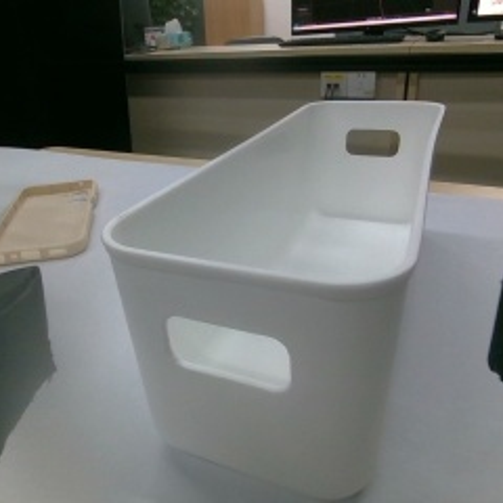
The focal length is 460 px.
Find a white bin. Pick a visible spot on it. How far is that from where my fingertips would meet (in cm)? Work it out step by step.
Where the fingertips would meet: at (261, 277), depth: about 11.2 cm
White bin: at (265, 254), depth: about 29.9 cm
Forward = object depth - fingertip depth = 29.9 - 11.2 = 18.7 cm
Right of the fingertips: about 1.7 cm
Down from the fingertips: about -0.4 cm
Straight-line distance = sqrt(forward^2 + right^2 + down^2) = sqrt(18.7^2 + 1.7^2 + (-0.4)^2) = 18.8 cm
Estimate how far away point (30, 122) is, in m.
1.613
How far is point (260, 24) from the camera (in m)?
4.295
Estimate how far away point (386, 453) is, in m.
0.185
